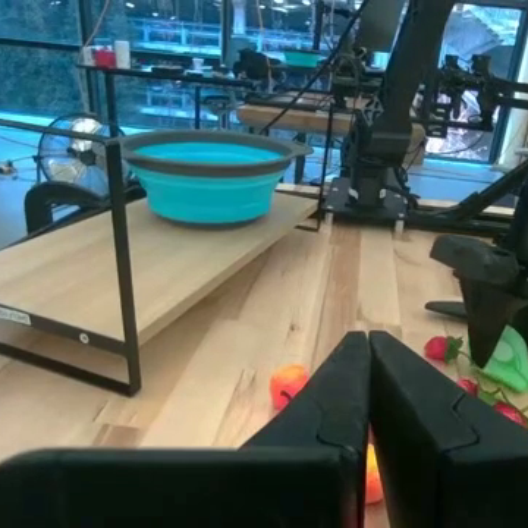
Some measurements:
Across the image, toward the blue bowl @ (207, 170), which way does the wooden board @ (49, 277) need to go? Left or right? Right.
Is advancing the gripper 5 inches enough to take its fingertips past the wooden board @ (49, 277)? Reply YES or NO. NO.
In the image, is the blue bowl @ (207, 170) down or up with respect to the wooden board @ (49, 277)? Up.
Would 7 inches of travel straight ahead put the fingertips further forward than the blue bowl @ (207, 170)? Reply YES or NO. NO.
